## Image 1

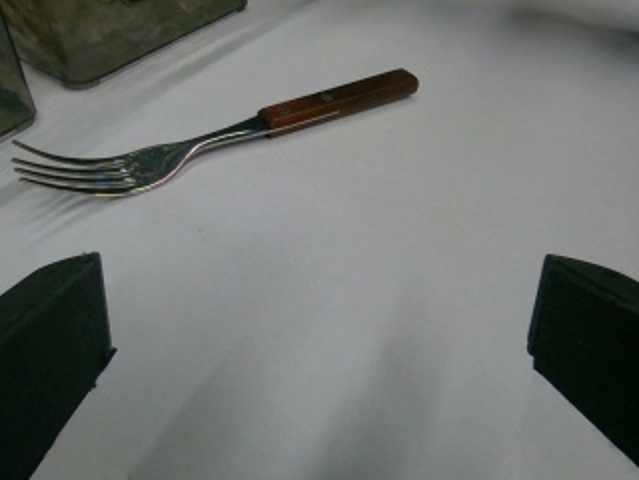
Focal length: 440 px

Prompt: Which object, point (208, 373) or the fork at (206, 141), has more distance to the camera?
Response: The fork at (206, 141).

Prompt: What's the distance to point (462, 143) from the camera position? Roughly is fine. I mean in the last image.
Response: About 23 centimeters.

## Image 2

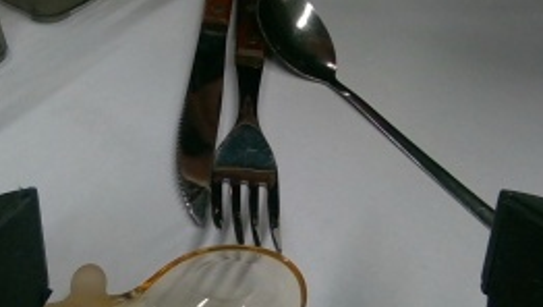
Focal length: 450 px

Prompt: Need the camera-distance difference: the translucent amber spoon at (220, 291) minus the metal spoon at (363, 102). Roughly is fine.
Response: About -8 centimeters.

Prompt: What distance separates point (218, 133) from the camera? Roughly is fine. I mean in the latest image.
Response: About 18 centimeters.

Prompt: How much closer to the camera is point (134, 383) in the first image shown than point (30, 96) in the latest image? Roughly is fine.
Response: 5 centimeters.

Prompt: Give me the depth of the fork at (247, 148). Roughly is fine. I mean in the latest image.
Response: About 17 centimeters.

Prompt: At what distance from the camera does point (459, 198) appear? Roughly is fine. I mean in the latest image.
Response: About 18 centimeters.

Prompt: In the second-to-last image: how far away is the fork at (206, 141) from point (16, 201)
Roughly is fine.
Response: About 8 centimeters.

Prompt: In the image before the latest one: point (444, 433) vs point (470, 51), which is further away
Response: Point (470, 51).

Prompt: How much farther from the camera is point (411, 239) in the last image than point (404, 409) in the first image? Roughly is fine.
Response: 3 centimeters.

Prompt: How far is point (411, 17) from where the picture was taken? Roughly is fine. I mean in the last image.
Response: About 26 centimeters.

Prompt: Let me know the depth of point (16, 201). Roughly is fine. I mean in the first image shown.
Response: About 15 centimeters.

